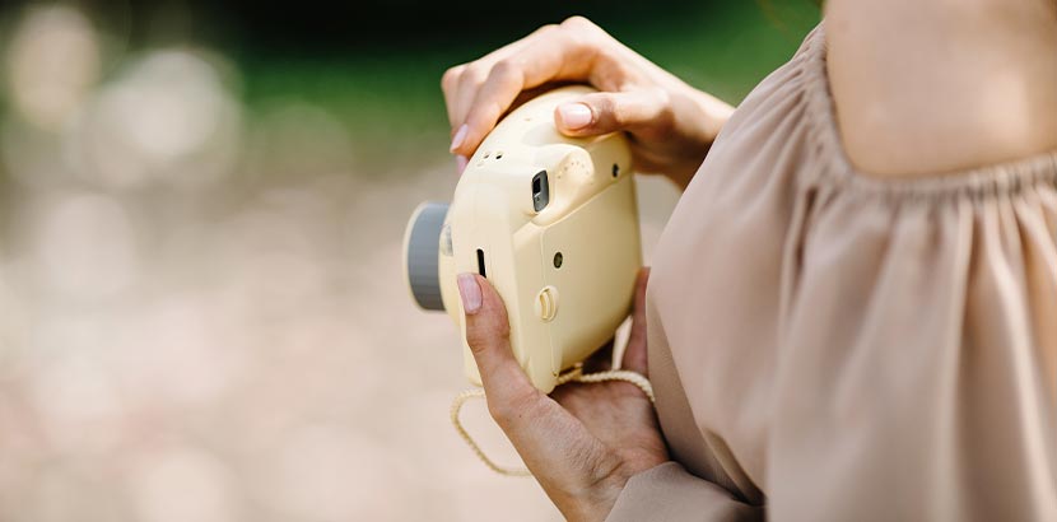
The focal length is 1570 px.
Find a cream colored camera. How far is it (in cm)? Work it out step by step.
Pixel: (536, 237)
Edges: (531, 380), (552, 92)
Size in pixels = √((552 - 531)² + (380 - 92)²) = 289 px
Physical size ≈ 11.4 cm
Distance from the camera = focal length × physical size / size in pixels = 1570 × 11.4 / 289 = 61.9 cm
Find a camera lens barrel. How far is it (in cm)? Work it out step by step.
Pixel: (425, 253)
Edges: (424, 308), (428, 201)
Size in pixels = √((428 - 424)² + (308 - 201)²) = 107 px
Physical size ≈ 4.4 cm
Distance from the camera = focal length × physical size / size in pixels = 1570 × 4.4 / 107 = 64.6 cm
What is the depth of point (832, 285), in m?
0.457
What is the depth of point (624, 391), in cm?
65.5
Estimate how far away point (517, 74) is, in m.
0.666
